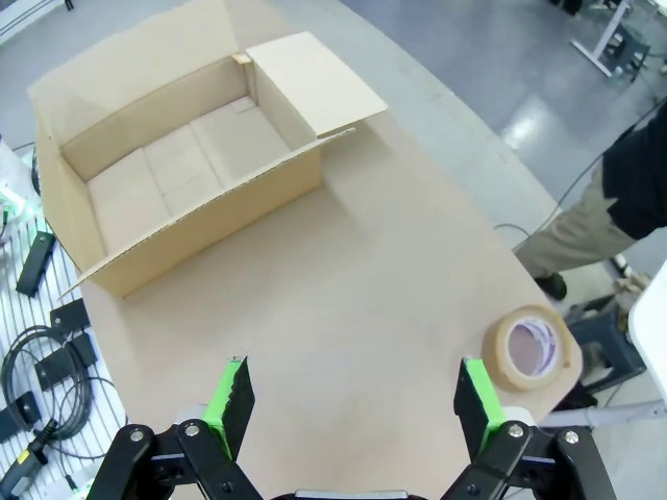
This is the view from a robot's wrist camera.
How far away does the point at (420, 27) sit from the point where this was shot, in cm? 220.0 cm
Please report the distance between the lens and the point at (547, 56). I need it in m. 2.209 m
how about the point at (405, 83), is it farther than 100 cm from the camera Yep
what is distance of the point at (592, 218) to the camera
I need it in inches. 34.0 in
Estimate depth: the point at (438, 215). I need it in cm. 55.7 cm
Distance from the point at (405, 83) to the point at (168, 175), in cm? 173.6 cm
